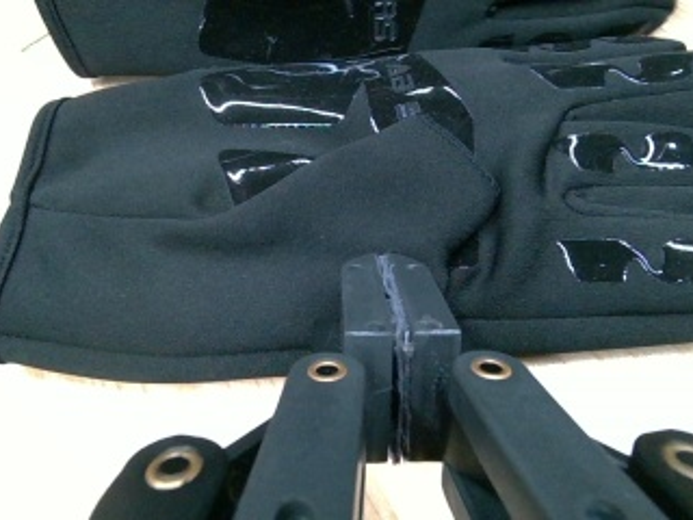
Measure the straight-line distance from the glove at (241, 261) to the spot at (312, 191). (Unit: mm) Approximately 25 millimeters
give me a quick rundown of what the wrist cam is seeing Two dark fabric gloves with glossy black grip patches are lying on a pale surface, one mostly cut off at the top. The gripper's dark jaws are closed at the bottom centre, right by the nearer glove.
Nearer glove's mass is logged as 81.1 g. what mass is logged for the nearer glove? It's logged as 81.1 g.
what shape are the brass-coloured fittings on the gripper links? They're round rings with a hole in the middle.
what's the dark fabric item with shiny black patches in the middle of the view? a glove
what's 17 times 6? 17 times 6 is 102.
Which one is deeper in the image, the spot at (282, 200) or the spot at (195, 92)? The spot at (195, 92)
